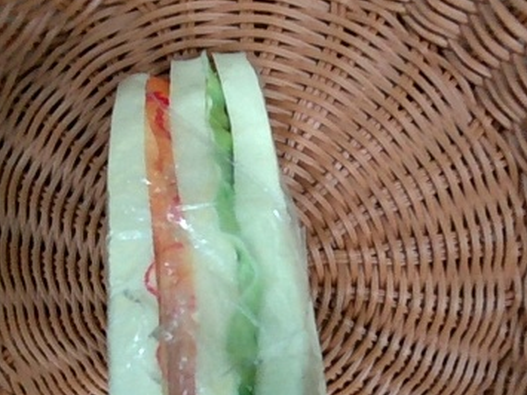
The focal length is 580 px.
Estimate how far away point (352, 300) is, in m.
0.222
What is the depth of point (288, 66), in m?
0.208
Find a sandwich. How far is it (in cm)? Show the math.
Location: (210, 352)
Edge pixels: (108, 315), (313, 313)
Apparent size = √((313 - 108)² + (315 - 313)²) = 205 px
Physical size ≈ 5.0 cm
Depth = focal length × physical size / apparent size = 580 × 5.0 / 205 = 14.1 cm
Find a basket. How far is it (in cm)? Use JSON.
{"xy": [492, 233], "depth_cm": 21.1}
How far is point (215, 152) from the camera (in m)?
0.164
